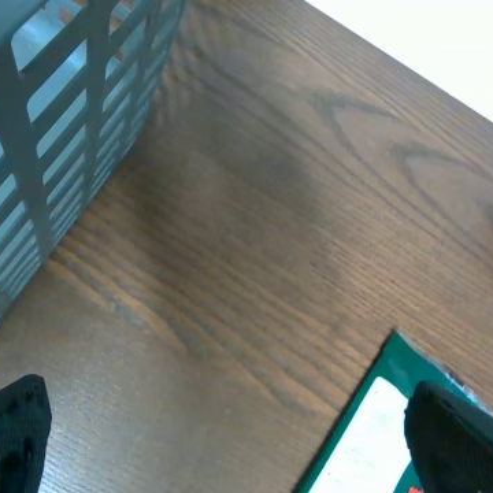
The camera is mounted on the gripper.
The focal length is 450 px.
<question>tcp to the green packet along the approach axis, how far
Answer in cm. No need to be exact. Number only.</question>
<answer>15</answer>
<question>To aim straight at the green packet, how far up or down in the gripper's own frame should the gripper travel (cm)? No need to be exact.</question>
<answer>21 down</answer>
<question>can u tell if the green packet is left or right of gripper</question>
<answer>right</answer>
